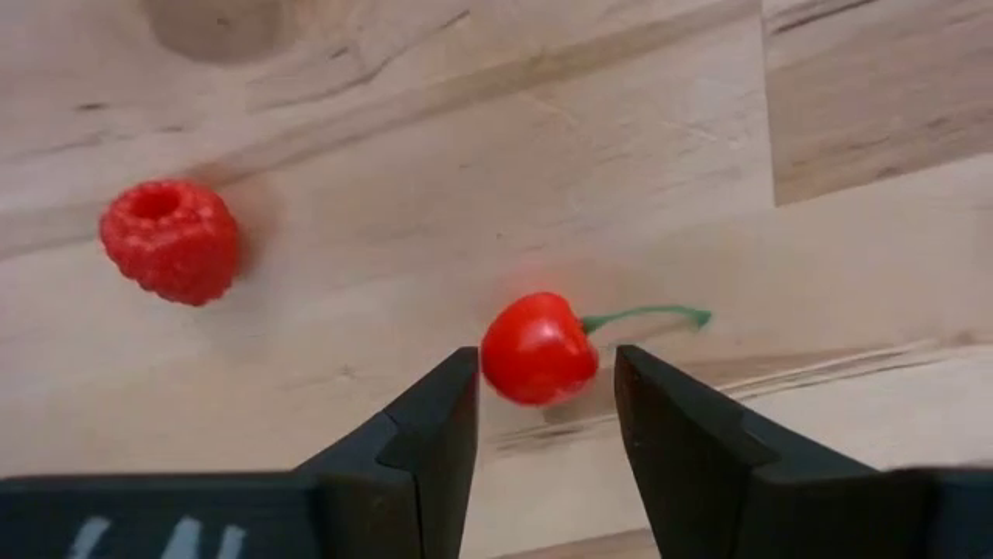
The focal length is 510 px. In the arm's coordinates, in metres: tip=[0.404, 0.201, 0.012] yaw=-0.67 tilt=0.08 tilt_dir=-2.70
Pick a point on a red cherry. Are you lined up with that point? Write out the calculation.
Red cherry: pixel (540, 348)
Where the gripper would land: (555, 366)
Gap right in the image ≈ -0.003 m
Gap up in the image ≈ 0.004 m
Image right, in the arm's axes = (cos(yaw), sin(yaw)) = (cos(-0.67), sin(-0.67)) = (0.784, -0.621)
Image up, in the arm's axes = (-sin(yaw), cos(yaw)) = (0.621, 0.784)
Move = gap right · image right + gap up · image up = -0.003 · (0.784, -0.621) + 0.004 · (0.621, 0.784) = (0.000, 0.005) m
New position = tip + move = (0.404, 0.201) + (0.000, 0.005) = (0.404, 0.206) m
Distance to move = √(0.000² + 0.005²) = 0.005 m
Lined up (within 0.02 m)? 0.005 < 0.02, so yes
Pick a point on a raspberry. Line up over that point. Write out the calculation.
Raspberry: pixel (171, 241)
Where the gripper would land: (555, 366)
Gap right in the image ≈ -0.074 m
Gap up in the image ≈ 0.029 m
Image right, in the arm's axes = (cos(yaw), sin(yaw)) = (cos(-0.67), sin(-0.67)) = (0.784, -0.621)
Image up, in the arm's axes = (-sin(yaw), cos(yaw)) = (0.621, 0.784)
Move = gap right · image right + gap up · image up = -0.074 · (0.784, -0.621) + 0.029 · (0.621, 0.784) = (-0.040, 0.069) m
New position = tip + move = (0.404, 0.201) + (-0.040, 0.069) = (0.364, 0.270) m
Distance to move = √((-0.040)² + 0.069²) = 0.080 m
Lined up before the move (within 0.02 m)? 0.080 ≥ 0.02, so no
